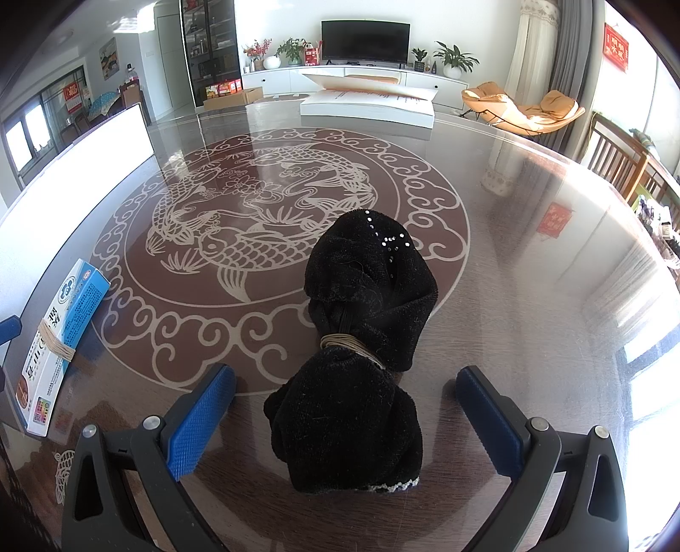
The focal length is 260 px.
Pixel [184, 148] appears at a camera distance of 304 mm.
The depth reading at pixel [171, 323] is 128 mm.
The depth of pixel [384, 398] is 75 mm.
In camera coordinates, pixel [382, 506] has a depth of 78 mm.
